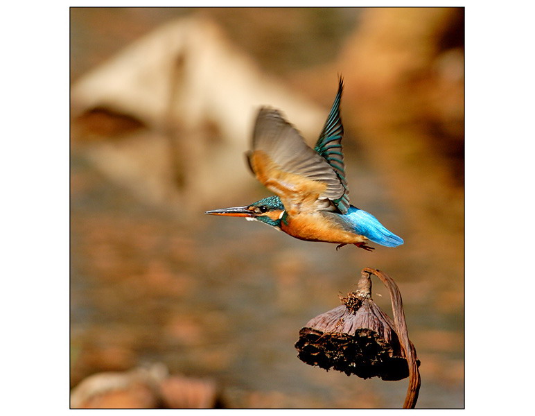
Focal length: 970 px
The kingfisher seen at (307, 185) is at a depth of 78 cm.
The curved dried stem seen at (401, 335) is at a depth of 73 cm.
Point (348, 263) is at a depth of 86 cm.
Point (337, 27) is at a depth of 88 cm.
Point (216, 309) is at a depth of 88 cm.
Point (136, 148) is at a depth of 90 cm.
